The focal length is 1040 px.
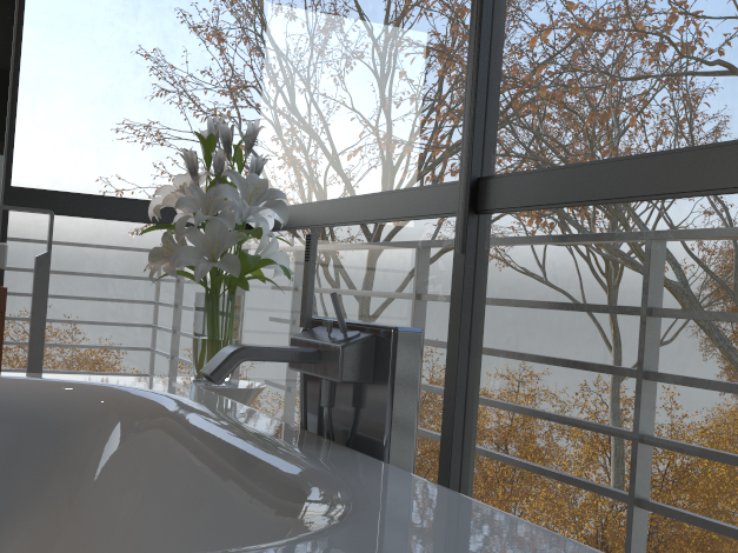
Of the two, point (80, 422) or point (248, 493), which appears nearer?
point (248, 493)

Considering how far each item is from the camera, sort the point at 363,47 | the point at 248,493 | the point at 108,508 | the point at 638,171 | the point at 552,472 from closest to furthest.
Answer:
the point at 248,493 → the point at 638,171 → the point at 108,508 → the point at 552,472 → the point at 363,47

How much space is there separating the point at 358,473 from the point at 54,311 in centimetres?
497

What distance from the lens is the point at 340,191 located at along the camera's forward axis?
17.5 feet

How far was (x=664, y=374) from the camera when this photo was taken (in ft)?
15.2

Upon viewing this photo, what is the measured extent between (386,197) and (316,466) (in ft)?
5.36

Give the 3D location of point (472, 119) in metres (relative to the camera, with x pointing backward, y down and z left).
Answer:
(-2.64, -0.40, -0.26)

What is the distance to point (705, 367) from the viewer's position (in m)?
3.06

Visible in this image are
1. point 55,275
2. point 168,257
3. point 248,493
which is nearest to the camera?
point 248,493

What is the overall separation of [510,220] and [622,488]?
1065 inches

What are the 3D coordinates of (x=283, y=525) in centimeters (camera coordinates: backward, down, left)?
(-148, 35, 12)

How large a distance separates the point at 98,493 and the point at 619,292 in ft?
5.98

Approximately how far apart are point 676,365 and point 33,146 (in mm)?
4481

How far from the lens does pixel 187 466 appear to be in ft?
6.44

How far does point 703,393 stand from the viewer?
307 cm

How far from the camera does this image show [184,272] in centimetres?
307

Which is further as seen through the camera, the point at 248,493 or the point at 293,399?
the point at 293,399

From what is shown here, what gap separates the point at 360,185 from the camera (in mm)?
5067

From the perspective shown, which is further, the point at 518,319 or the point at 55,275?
the point at 55,275

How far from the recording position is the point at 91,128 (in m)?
6.43

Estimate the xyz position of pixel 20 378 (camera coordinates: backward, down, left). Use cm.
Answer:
(-256, 25, 86)

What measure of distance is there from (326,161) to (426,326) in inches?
59.5

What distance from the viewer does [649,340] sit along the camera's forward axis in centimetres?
467
